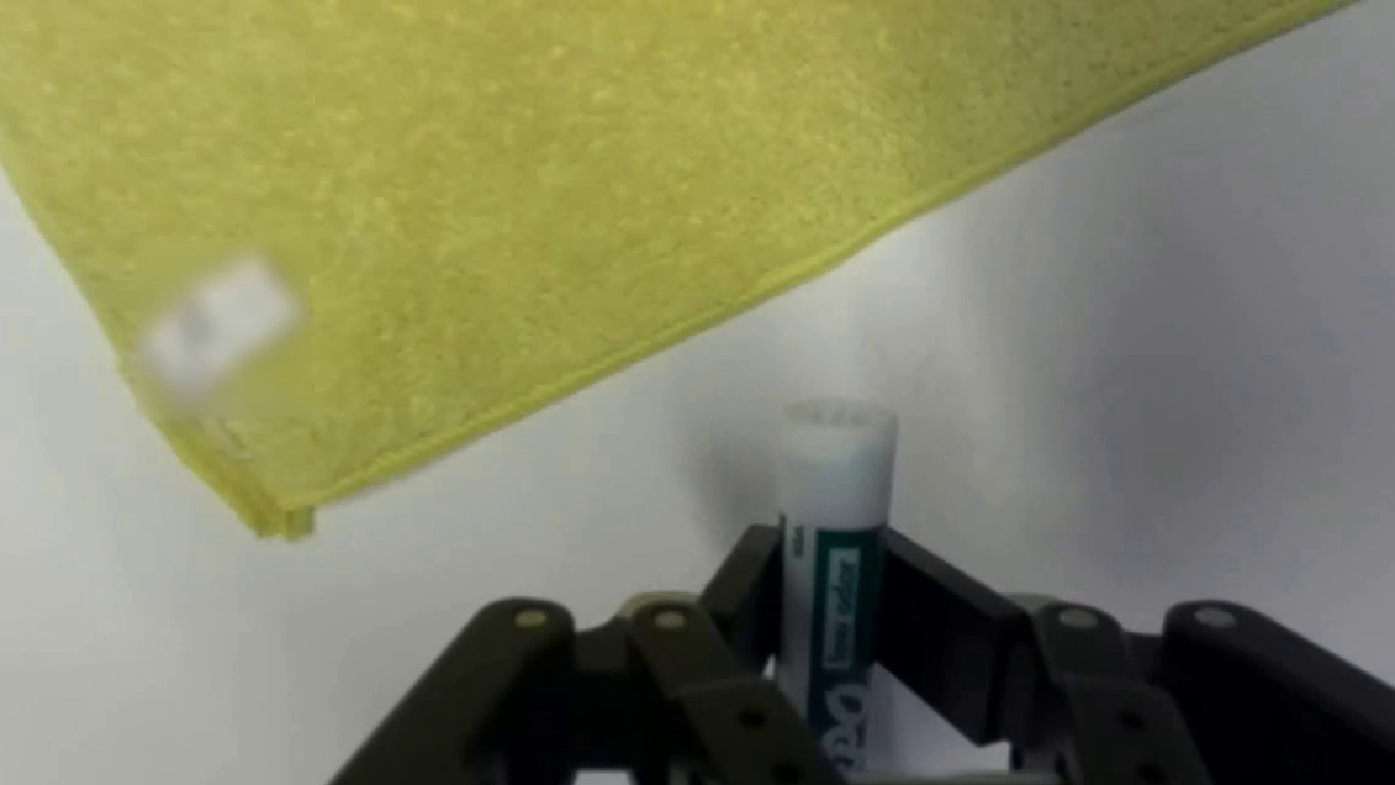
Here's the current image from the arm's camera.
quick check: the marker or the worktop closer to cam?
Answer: marker
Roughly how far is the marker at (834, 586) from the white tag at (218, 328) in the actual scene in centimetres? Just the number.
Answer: 14.3
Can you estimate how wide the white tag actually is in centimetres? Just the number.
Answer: 2.2
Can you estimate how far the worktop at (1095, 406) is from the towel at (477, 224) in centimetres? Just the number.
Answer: 14.9
